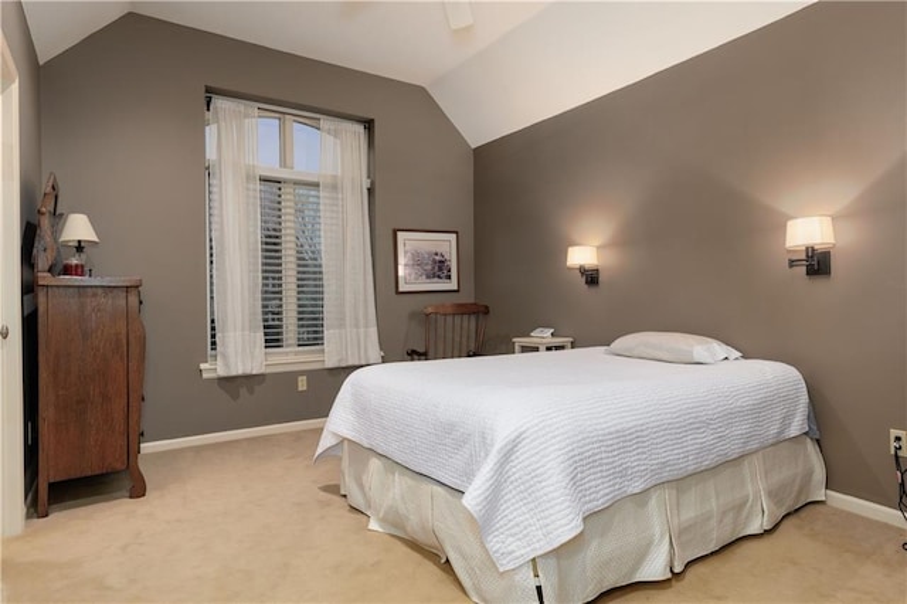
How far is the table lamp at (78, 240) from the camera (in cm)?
297.7
